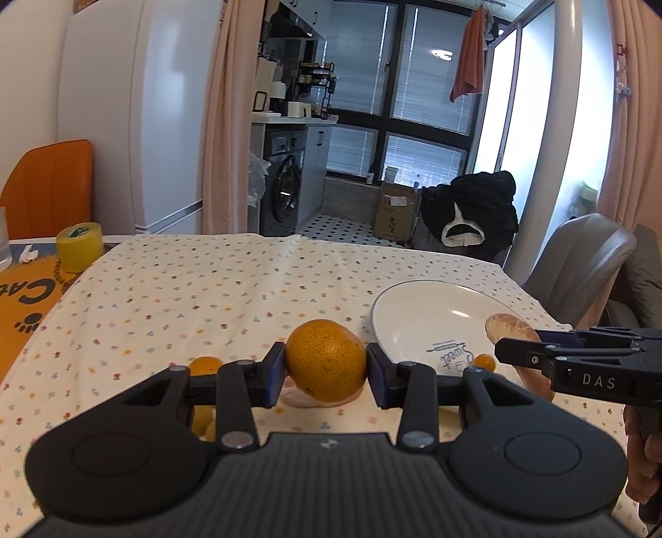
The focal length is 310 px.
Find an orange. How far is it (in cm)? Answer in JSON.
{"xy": [326, 360], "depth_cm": 12.8}
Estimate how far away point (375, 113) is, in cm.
250.2
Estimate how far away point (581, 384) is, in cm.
11.6
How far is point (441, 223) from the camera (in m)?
1.17
